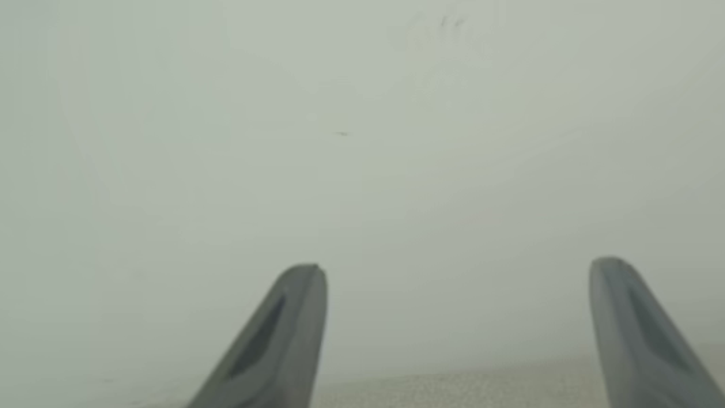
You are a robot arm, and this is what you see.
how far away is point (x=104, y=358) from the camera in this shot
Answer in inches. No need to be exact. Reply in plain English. The distance from the camera to point (x=104, y=358) is 28 in.
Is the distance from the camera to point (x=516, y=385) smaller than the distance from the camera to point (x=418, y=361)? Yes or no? Yes
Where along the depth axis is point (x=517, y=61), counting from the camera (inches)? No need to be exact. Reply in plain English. Point (x=517, y=61) sits 23 in from the camera.
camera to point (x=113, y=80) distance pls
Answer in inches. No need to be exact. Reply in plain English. In this image, the depth of point (x=113, y=80) is roughly 25 in.
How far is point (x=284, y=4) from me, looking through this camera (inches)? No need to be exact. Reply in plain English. Point (x=284, y=4) lies at roughly 23 in from the camera.
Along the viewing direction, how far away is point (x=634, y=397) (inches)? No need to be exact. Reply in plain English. Relative to the camera, point (x=634, y=397) sits at a depth of 3 in.
